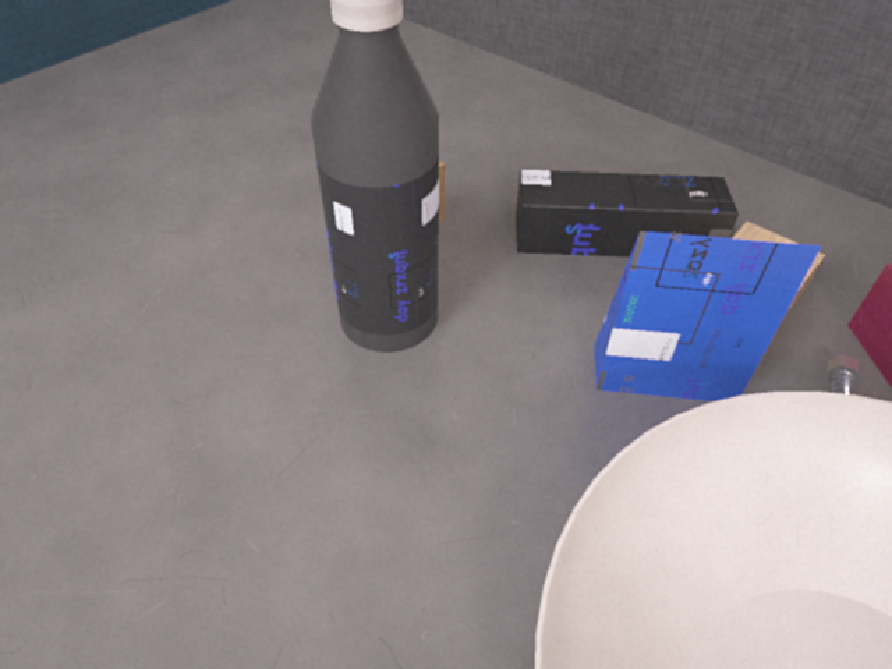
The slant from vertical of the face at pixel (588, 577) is 41 deg.
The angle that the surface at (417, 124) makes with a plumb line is 24 deg.
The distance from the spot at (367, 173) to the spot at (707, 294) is 17.1 centimetres.
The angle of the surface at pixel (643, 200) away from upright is 90 deg.
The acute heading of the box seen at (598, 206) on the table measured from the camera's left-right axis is 3 deg.
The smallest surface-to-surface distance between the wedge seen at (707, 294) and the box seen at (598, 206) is 8.1 centimetres.
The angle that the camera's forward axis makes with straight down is 43 deg.
